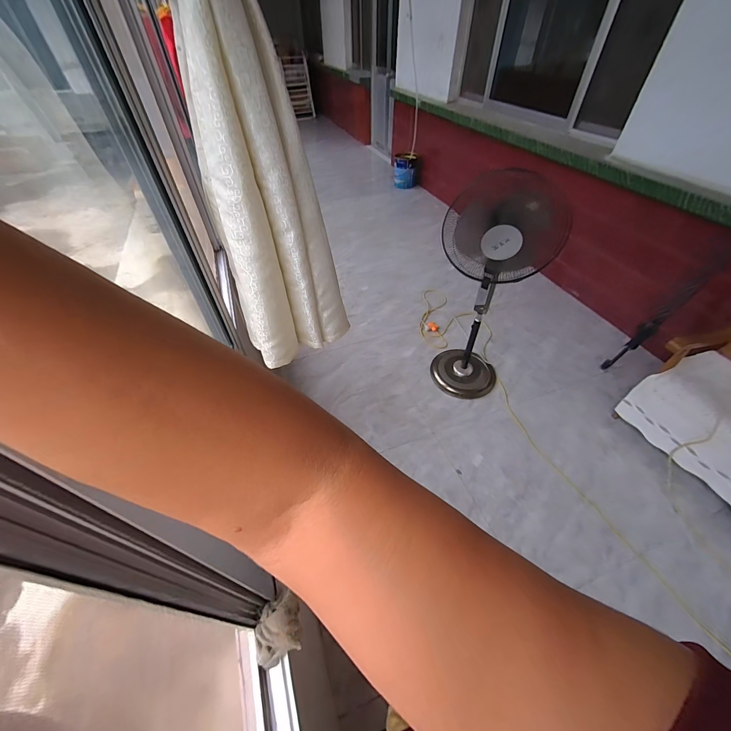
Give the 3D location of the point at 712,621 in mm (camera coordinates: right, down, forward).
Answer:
(1340, 989, 1242)

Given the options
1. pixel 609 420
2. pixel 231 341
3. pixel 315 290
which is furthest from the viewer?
pixel 609 420

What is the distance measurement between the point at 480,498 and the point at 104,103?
5.735 feet

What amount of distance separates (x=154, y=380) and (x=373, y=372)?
6.219ft

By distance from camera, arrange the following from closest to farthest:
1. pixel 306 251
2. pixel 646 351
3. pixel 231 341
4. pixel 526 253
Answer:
pixel 306 251, pixel 231 341, pixel 526 253, pixel 646 351

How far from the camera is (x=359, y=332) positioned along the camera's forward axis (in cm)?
223.0

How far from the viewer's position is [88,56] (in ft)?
1.90

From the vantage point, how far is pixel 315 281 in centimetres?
98.9

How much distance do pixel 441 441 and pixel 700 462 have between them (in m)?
1.11

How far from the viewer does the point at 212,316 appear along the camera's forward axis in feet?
3.31

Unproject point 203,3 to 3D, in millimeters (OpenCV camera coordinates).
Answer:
(-273, -612, 542)

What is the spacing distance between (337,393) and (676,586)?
5.640 ft

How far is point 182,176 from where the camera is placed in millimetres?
1402

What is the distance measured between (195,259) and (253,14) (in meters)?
0.54

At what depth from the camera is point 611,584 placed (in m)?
1.25

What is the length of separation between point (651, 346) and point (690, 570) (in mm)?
1249

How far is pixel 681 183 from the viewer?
182.8cm

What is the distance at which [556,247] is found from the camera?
1215 millimetres

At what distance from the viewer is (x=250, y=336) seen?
116.0cm

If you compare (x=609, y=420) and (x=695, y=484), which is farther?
(x=609, y=420)

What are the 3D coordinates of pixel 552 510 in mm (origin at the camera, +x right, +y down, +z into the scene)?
(850, 659, 1465)

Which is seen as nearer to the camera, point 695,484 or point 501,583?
point 501,583
